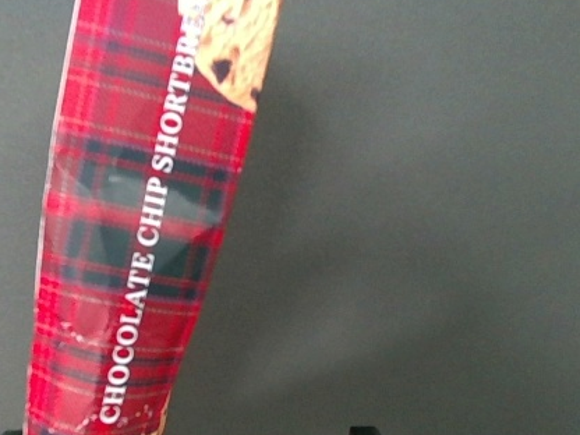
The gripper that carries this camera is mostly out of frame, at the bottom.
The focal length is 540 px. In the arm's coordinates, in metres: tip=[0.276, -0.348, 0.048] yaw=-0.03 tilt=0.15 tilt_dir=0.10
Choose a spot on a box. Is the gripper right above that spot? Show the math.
Box: pixel (144, 248)
Where the gripper would land: (177, 381)
Gap right in the image ~ -0.011 m
Gap up in the image ~ 0.061 m
Image right, in the arm's axes = (cos(yaw), sin(yaw)) = (cos(-0.03), sin(-0.03)) = (1.000, -0.030)
Image up, in the arm's axes = (-sin(yaw), cos(yaw)) = (0.030, 1.000)
Move = gap right * image right + gap up * image up = -0.011 * (1.000, -0.030) + 0.061 * (0.030, 1.000) = (-0.009, 0.061) m
Goal = tip + move = (0.276, -0.348) + (-0.009, 0.061) = (0.267, -0.287) m
Distance to move = sqrt((-0.009)**2 + 0.061**2) = 0.062 m
Lined up (within 0.02 m)? 0.062 >= 0.02, so no
